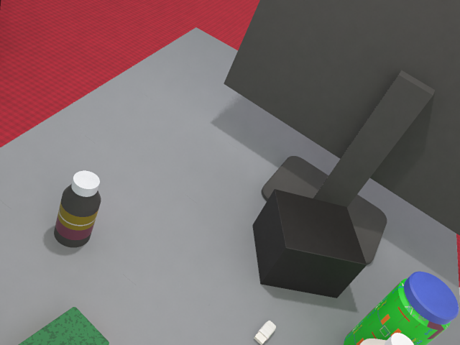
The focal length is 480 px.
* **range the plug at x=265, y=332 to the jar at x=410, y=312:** 176 millimeters
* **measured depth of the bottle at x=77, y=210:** 558 millimeters
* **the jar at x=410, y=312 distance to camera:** 546 millimeters
